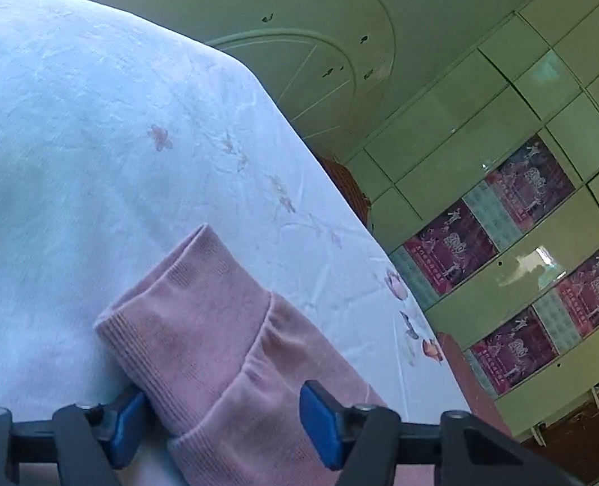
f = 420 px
Input: If I'm looking through this camera, how far away is point column 379, row 314? In centimeters, please.
Output: ~35cm
Input: If I'm looking through this camera, how far away is point column 549, row 245? In centimeters, please.
Output: ~209cm
Input: If I'm looking through this camera, how far away is point column 478, row 328? In centimeters, please.
Output: ~227cm
Input: If I'm looking through this camera, how far away is point column 526, row 267? In centimeters, please.
Output: ~215cm
Input: If I'm looking through this camera, how far away is point column 157, row 358? In centimeters, please.
Output: ~12cm
Input: If I'm looking through this camera, how far away is point column 462, row 153? In centimeters, please.
Output: ~219cm
Input: What is the depth value of point column 561, row 401? In centimeters, please.
Output: ~212cm
